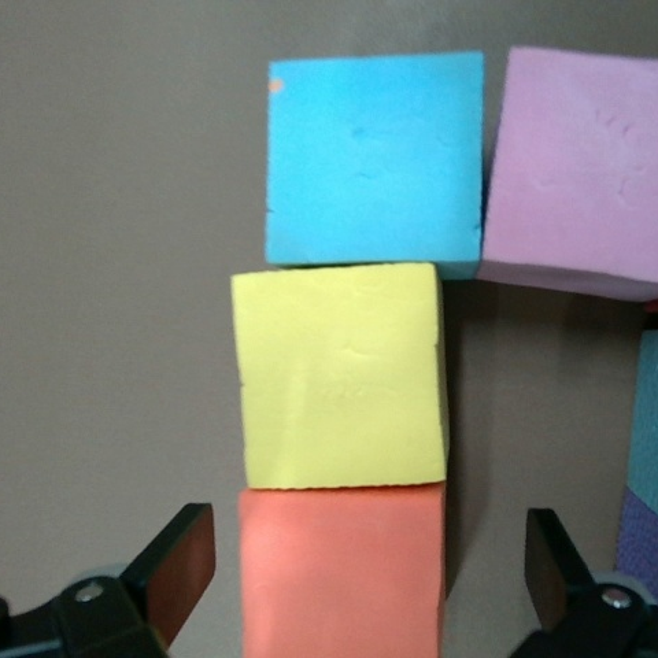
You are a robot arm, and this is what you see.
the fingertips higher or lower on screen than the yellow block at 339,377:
Lower
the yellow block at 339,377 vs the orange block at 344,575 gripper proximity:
The orange block
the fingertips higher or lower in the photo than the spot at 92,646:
Higher
